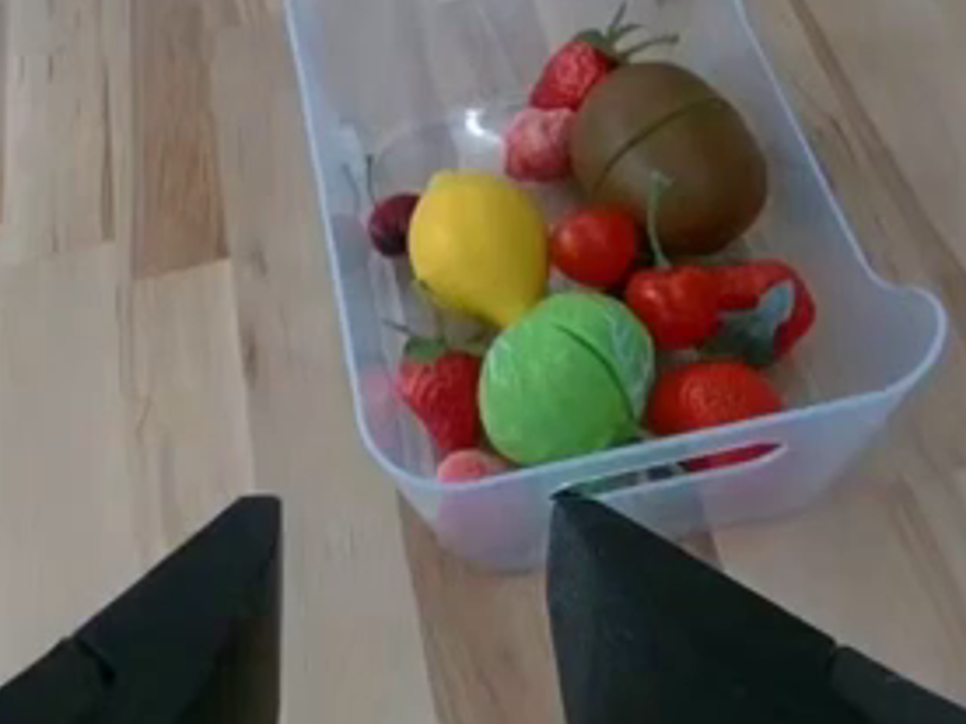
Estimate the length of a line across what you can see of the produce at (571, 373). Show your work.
True size ≈ 4.7 cm
Endpoints: (482, 396), (651, 353)
Size in pixels = √((651 − 482)² + (396 − 353)²) = 174 px
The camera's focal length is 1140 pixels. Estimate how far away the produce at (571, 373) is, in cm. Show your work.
Distance from the camera = focal length × true size ÷ size in pixels = 1140 × 4.7 ÷ 174 = 30.8 cm
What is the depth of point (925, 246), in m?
0.351
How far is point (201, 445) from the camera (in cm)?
37.3
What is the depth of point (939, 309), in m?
0.329
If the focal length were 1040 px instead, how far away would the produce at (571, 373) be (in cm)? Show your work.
Distance from the camera = focal length × true size ÷ size in pixels = 1040 × 4.7 ÷ 174 = 28.1 cm
